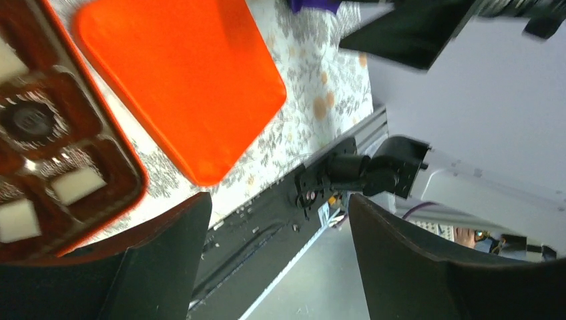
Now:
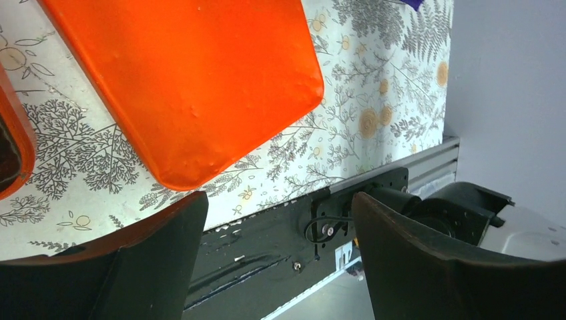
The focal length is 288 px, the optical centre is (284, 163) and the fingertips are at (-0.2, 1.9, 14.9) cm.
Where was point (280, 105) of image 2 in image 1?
[260, 110]
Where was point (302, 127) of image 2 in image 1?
[275, 122]
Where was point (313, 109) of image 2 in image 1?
[281, 106]
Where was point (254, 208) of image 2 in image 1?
[257, 190]
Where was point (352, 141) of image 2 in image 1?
[311, 125]
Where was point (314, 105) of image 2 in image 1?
[281, 103]
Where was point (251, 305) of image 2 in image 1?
[272, 263]
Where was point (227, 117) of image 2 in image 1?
[228, 126]
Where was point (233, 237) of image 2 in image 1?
[248, 215]
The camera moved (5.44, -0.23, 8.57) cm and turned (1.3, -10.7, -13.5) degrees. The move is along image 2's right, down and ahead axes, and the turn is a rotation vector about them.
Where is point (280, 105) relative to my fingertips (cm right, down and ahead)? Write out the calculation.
In image 1: (260, 110)
Lens distortion: small
Corrected for the turn = (260, 110) rotated by (-1.3, 10.7, 13.5) degrees = (326, 119)
Disparity in x = 326 - 280 = 46 px
Pixels from centre = 326 - 284 = 42 px
Depth = (focal length · move right - pixels from centre · move ahead) / disparity = (288 · 5.44 - 42 · 8.57) / 46 = (1566.72 - 359.94) / 46 = 1206.78 / 46 = 26.2 cm
Right of the camera = (x - centre x) · depth / focal length = (280 - 284) · 26.2 / 288 = -0.4 cm
Down from the camera = (y - centre y) · depth / focal length = (105 - 163) · 26.2 / 288 = -5.3 cm
From the fingertips = (right, down, depth) - fingertips = (-0.4, -5.3, 26.2) - (-0.2, 1.9, 14.9) = (-0.2, -7.2, 11.3) cm
Would the fingertips close on that exact spot? no
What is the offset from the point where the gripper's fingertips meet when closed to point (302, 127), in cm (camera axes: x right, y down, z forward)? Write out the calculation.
In image 1: (275, 122)
Lens distortion: small
Corrected for the turn = (275, 122) rotated by (-1.3, 10.7, 13.5) degrees = (338, 133)
Disparity in x = 338 - 302 = 36 px
Pixels from centre = 338 - 284 = 54 px
Depth = (focal length · move right - pixels from centre · move ahead) / disparity = (288 · 5.44 - 54 · 8.57) / 36 = (1566.72 - 462.78) / 36 = 1103.94 / 36 = 30.7 cm
Right of the camera = (x - centre x) · depth / focal length = (302 - 284) · 30.7 / 288 = 1.9 cm
Down from the camera = (y - centre y) · depth / focal length = (127 - 163) · 30.7 / 288 = -3.8 cm
From the fingertips = (right, down, depth) - fingertips = (1.9, -3.8, 30.7) - (-0.2, 1.9, 14.9) = (2.1, -5.7, 15.8) cm
Would the fingertips close on that exact spot? no
